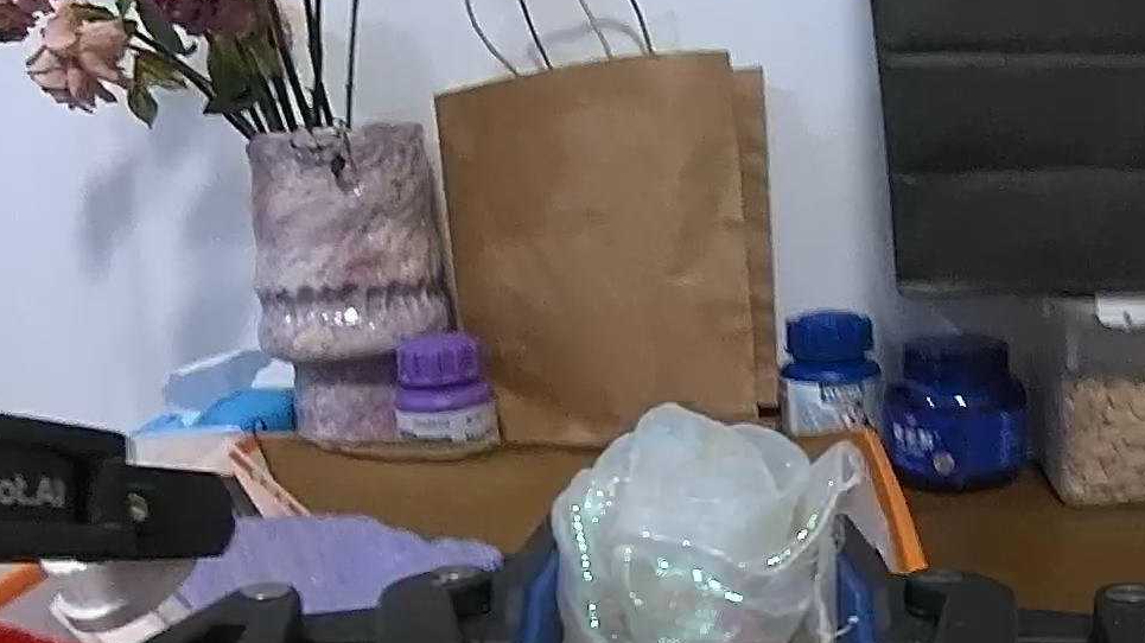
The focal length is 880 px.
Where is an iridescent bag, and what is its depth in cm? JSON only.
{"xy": [695, 577], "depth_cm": 10.8}
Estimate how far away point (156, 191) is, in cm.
67.4
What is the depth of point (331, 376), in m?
0.530
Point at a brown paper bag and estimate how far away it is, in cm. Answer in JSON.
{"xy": [600, 231], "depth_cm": 51.5}
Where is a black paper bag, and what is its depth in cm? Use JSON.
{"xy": [1095, 6], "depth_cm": 40.5}
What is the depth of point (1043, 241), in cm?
42.5
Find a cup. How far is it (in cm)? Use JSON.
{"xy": [94, 596], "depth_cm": 23.3}
